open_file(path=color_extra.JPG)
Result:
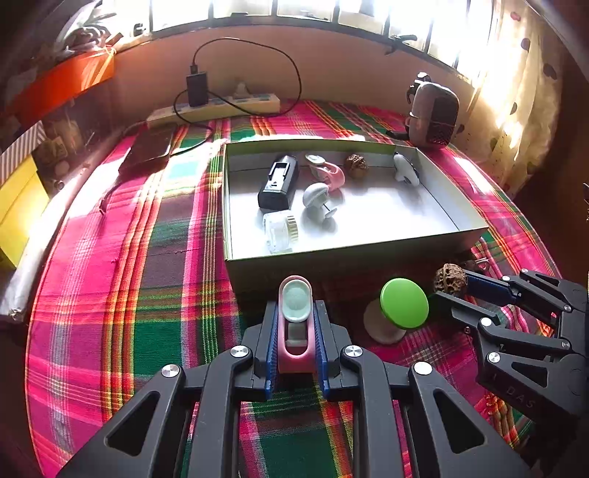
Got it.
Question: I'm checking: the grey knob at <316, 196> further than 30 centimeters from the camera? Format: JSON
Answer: {"value": false}

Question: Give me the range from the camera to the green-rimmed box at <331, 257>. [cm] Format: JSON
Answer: {"value_cm": 13.6}

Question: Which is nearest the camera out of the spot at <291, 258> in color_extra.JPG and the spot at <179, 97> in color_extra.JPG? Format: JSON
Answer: {"value": "spot at <291, 258> in color_extra.JPG"}

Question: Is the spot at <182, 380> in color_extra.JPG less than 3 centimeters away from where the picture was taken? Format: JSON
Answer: {"value": false}

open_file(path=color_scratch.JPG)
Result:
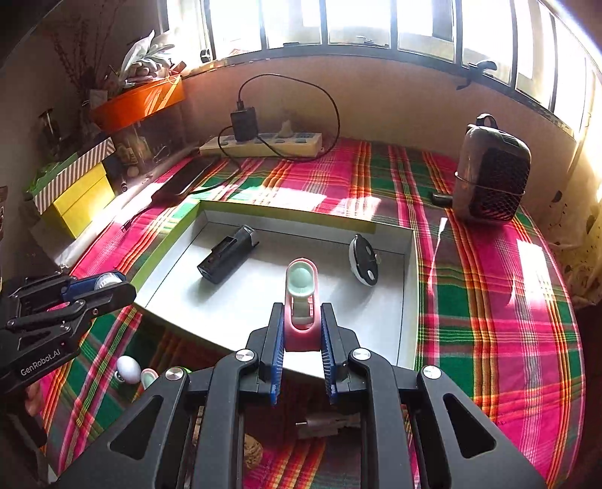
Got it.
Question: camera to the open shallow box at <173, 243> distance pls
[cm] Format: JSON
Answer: {"value_cm": 22.7}

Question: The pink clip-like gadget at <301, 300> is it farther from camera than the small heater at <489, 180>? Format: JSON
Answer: {"value": false}

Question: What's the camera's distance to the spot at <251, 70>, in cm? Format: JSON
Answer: {"value_cm": 40.1}

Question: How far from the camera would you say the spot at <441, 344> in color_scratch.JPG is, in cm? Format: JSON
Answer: {"value_cm": 15.6}

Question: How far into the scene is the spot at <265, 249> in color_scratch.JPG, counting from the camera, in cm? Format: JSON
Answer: {"value_cm": 24.0}

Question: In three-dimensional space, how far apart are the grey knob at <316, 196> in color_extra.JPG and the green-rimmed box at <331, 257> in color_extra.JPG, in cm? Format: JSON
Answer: {"value_cm": 6.8}

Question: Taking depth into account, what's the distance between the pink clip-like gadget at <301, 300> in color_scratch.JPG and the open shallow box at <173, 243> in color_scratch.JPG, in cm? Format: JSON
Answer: {"value_cm": 18.4}

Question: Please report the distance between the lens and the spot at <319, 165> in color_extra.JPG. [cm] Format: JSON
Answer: {"value_cm": 21.7}

